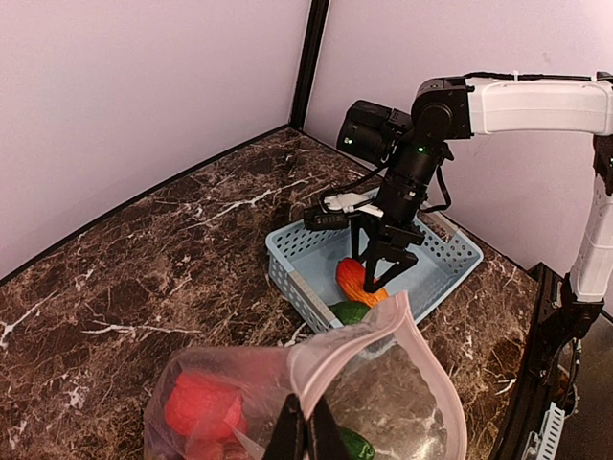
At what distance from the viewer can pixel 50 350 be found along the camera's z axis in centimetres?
33.5

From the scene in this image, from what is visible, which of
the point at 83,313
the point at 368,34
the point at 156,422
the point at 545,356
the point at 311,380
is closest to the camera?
the point at 311,380

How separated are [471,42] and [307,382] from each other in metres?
0.68

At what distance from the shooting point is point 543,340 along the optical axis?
1.481 feet

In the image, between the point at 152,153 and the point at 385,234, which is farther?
the point at 152,153

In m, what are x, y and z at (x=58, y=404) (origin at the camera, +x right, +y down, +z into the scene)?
(-0.296, 0.214, 0.291)

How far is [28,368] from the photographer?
307 millimetres

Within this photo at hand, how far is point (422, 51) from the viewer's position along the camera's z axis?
1.911 feet

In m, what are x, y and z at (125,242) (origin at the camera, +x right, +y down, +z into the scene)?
(-0.280, 0.018, 0.483)

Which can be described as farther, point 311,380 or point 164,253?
point 164,253

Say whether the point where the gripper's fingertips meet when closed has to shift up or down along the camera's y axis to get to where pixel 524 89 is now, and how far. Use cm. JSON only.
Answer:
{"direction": "up", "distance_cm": 19.8}

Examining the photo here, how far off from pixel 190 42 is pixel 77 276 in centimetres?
42.9

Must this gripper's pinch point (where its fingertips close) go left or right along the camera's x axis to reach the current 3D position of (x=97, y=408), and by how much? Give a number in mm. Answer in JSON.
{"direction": "left", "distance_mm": 245}

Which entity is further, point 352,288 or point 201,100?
point 201,100

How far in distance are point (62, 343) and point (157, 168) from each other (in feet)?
1.22

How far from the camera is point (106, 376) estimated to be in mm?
335

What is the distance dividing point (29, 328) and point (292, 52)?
2.521 ft

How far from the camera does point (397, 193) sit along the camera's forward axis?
1.262 ft

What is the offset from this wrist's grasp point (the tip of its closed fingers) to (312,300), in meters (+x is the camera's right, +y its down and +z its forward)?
(0.014, 0.025, 0.281)

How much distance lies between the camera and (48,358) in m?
0.33

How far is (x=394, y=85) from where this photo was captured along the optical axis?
66.4cm

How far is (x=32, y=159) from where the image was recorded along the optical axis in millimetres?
367

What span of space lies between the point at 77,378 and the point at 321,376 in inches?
15.69

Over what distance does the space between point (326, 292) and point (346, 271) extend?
0.159 feet

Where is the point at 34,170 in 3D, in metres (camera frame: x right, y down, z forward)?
(-0.397, -0.093, 0.379)

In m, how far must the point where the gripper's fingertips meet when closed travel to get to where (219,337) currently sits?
0.34

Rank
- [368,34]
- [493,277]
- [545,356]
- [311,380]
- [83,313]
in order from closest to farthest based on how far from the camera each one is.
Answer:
[311,380] < [83,313] < [545,356] < [493,277] < [368,34]
